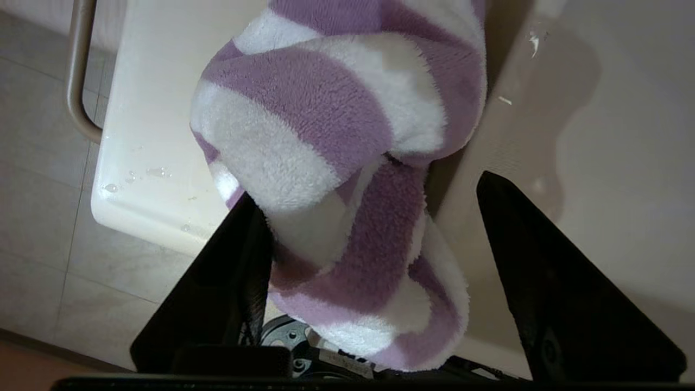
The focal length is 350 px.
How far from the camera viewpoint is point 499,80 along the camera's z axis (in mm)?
191
